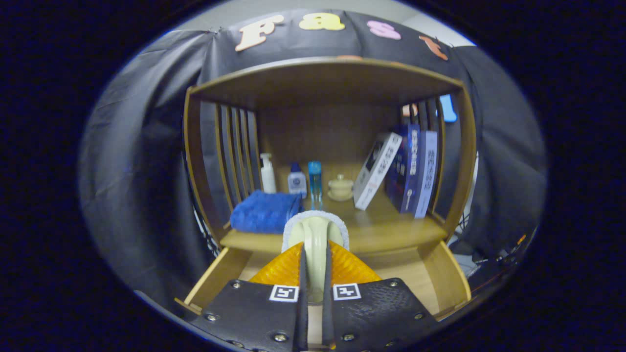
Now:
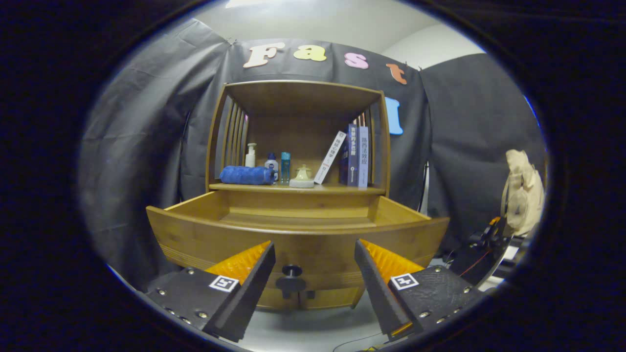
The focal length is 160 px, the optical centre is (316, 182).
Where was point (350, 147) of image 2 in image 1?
[409, 161]
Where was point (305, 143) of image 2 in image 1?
[339, 141]
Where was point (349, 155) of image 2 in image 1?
[407, 172]
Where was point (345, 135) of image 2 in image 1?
[401, 139]
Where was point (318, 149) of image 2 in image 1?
[357, 147]
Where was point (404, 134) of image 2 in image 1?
[457, 123]
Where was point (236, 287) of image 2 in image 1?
on the gripper
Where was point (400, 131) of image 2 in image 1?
[452, 119]
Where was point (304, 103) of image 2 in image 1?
[333, 90]
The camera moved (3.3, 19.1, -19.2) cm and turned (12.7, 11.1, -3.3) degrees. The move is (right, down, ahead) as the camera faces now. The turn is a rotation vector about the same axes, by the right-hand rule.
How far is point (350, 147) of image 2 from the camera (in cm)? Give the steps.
Match in image 1: (409, 161)
Lens distortion: too large to triangulate
Depth by eye ≈ 58.4 cm
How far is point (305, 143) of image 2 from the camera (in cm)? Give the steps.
Match in image 1: (339, 141)
Lens distortion: too large to triangulate
Depth by eye ≈ 77.6 cm
